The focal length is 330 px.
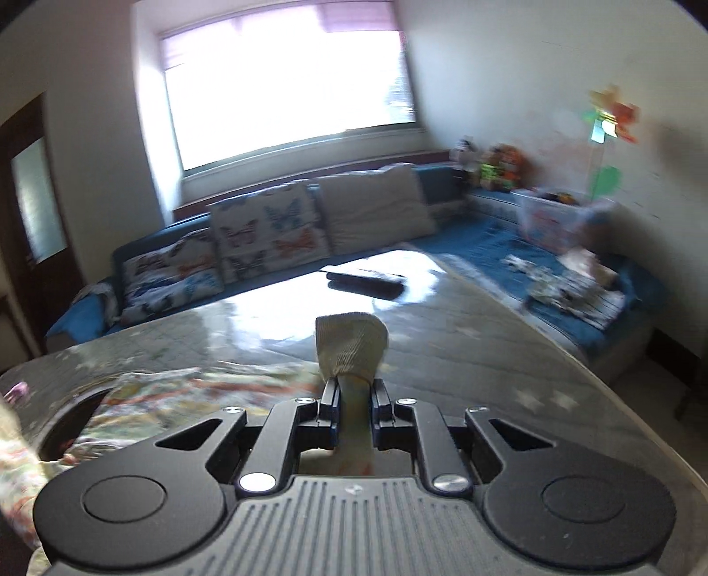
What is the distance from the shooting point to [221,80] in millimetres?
2100

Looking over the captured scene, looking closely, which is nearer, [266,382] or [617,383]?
[266,382]

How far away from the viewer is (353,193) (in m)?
1.80

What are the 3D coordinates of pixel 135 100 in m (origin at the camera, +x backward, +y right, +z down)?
(-1.419, -1.381, -1.304)

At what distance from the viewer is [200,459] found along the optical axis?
0.06 meters

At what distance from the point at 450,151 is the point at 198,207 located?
1890 mm

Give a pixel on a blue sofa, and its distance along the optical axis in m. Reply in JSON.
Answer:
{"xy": [469, 235], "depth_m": 1.668}

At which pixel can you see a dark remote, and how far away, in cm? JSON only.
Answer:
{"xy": [365, 284], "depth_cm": 55.2}

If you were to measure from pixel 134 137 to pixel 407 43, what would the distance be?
2.35 m

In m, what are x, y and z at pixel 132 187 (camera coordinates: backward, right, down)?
(-1.656, -1.418, -0.767)

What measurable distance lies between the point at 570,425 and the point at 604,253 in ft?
4.29

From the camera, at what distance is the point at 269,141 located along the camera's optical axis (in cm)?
244.2

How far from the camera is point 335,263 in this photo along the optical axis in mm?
1719

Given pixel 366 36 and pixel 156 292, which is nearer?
pixel 156 292

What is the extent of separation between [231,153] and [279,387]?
2652 millimetres

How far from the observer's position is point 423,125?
8.393 feet

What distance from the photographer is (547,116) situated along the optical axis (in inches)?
49.37

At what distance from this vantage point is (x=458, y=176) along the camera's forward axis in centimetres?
193.7

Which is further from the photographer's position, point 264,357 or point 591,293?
point 591,293
